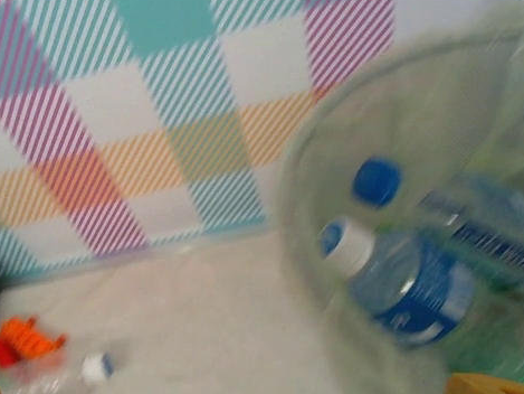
Exceeds 40 mm in width: the blue cap at (379, 177)?
=> No.
Given the blue cap at (379, 177) and the blue-capped bottle at (426, 298), return the one farther from the camera.
=> My answer is the blue cap.
Report the point-to-point distance between the blue cap at (379, 177) and the blue-capped bottle at (426, 298). Measure in mm.
=> My estimate is 91 mm.
